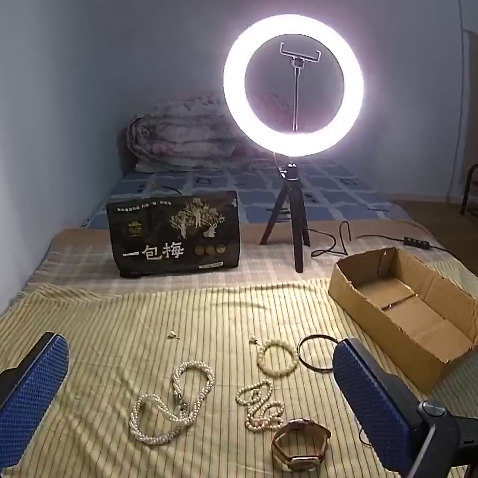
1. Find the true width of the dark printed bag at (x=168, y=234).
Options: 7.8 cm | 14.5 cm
14.5 cm
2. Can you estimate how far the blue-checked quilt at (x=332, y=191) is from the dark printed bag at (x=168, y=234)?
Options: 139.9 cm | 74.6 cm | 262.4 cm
74.6 cm
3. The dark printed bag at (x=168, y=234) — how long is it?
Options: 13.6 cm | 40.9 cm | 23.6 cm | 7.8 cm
23.6 cm
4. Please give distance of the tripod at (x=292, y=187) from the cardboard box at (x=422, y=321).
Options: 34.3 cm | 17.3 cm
34.3 cm
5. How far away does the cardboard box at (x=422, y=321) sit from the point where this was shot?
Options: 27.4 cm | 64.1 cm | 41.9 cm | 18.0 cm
41.9 cm
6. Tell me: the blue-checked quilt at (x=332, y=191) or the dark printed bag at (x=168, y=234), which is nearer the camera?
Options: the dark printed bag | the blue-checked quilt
the dark printed bag
